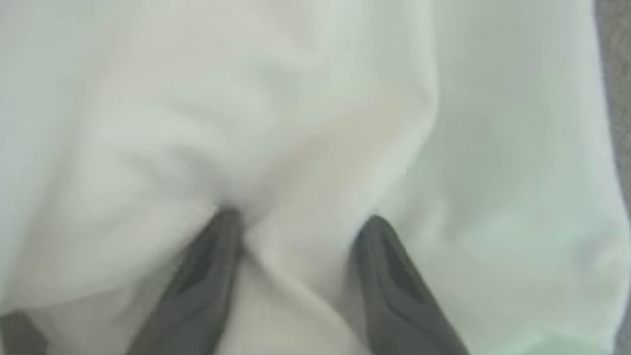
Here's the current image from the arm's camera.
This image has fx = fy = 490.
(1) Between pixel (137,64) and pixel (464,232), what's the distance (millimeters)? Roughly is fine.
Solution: Around 76 millimetres
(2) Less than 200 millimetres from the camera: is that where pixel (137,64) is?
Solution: Yes
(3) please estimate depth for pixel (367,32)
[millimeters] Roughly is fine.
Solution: Around 105 millimetres
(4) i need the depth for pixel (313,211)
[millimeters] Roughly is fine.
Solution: Around 100 millimetres
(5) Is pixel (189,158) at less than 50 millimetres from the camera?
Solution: No
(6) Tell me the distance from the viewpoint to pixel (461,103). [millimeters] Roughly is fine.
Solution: Around 111 millimetres
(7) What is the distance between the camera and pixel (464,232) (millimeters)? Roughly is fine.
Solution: Around 108 millimetres
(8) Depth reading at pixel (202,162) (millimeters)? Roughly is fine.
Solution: Around 100 millimetres
